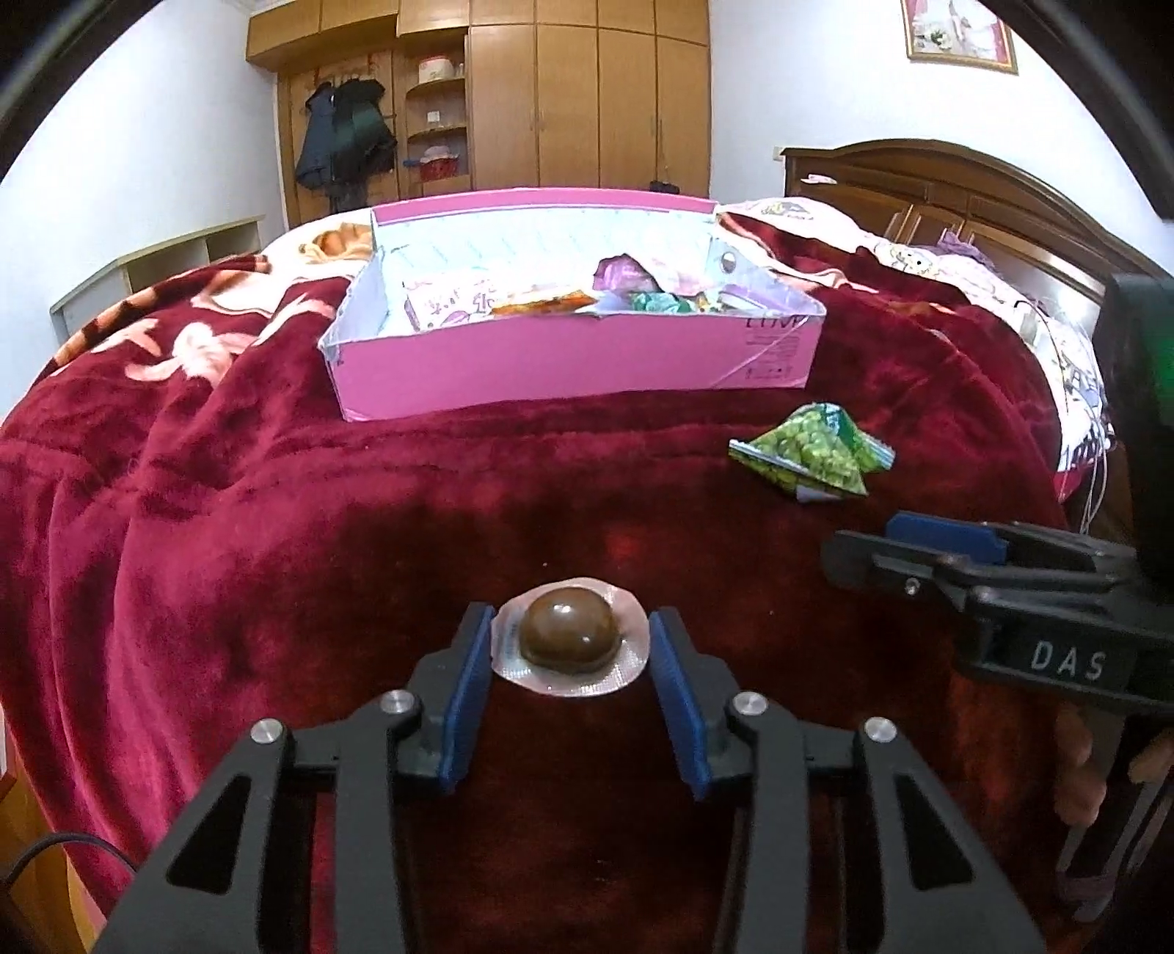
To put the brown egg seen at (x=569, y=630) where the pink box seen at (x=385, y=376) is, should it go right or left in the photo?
left
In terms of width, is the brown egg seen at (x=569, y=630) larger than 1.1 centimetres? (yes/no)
yes
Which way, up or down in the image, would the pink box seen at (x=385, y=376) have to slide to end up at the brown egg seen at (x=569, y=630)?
down
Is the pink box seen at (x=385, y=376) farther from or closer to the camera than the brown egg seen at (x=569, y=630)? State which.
farther
